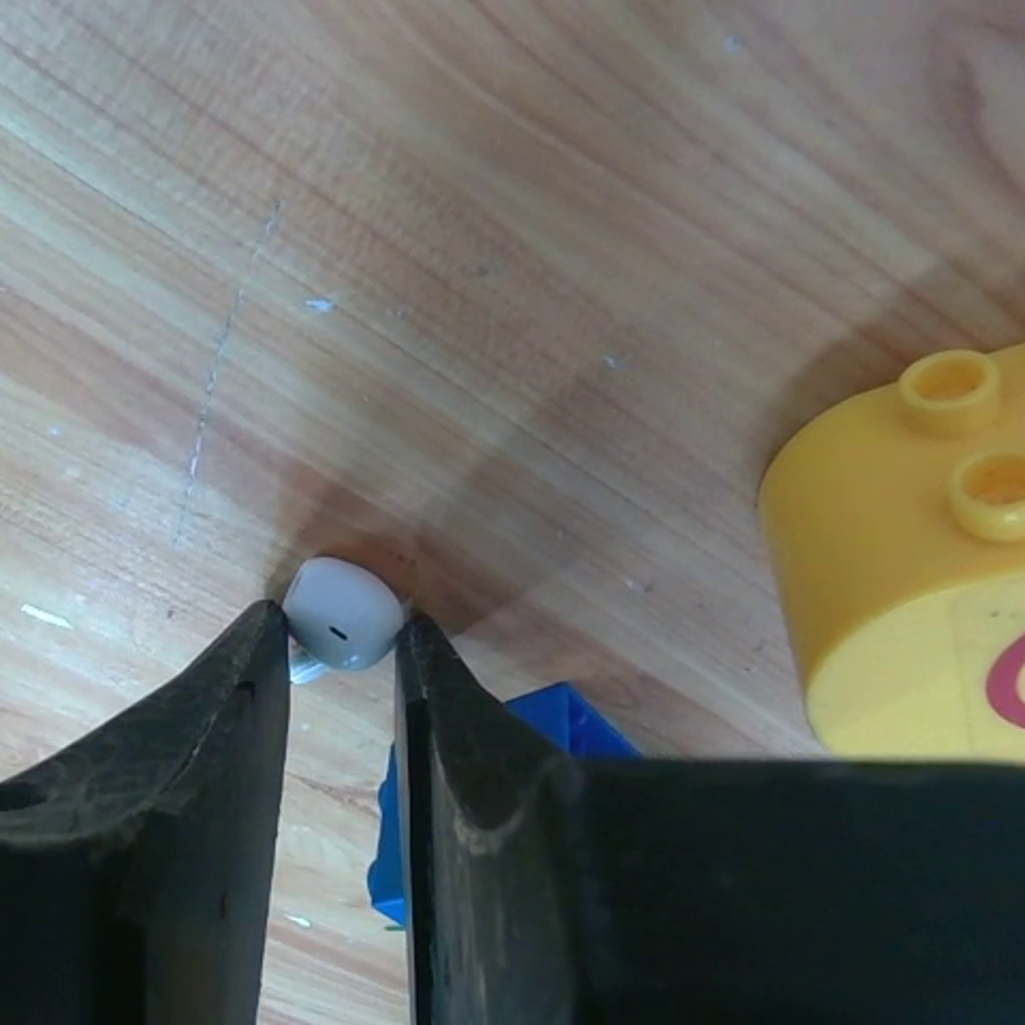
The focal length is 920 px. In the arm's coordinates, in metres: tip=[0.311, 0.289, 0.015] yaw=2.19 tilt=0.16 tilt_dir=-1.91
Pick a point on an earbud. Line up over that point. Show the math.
Earbud: at (344, 618)
Spot straight below the gripper: (340, 618)
Offset right in the image ≈ 0.001 m
Offset up in the image ≈ 0.005 m
Image right, in the arm's axes = (cos(yaw), sin(yaw)) = (cos(2.19), sin(2.19)) = (-0.580, 0.814)
Image up, in the arm's axes = (-sin(yaw), cos(yaw)) = (-0.814, -0.580)
Move = offset right × image right + offset up × image up = 0.001 × (-0.580, 0.814) + 0.005 × (-0.814, -0.580) = (-0.005, -0.002) m
New position = tip + move = (0.311, 0.289) + (-0.005, -0.002) = (0.306, 0.287) m
Distance to move = √((-0.005)² + (-0.002)²) = 0.005 m
Lined up before moving (within 0.02 m)? 0.005 < 0.02, so yes
